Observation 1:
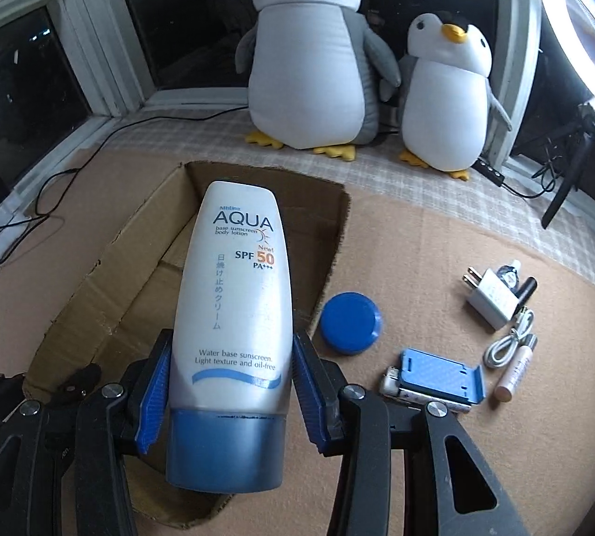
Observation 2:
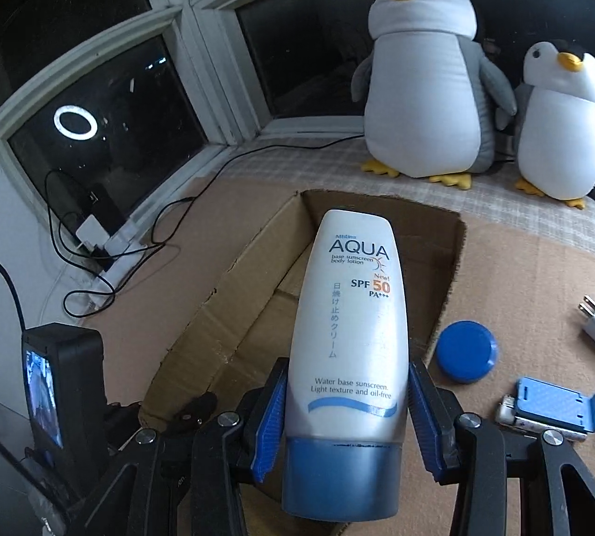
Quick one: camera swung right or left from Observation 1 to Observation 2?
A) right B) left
B)

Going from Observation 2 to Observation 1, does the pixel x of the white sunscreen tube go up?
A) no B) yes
A)

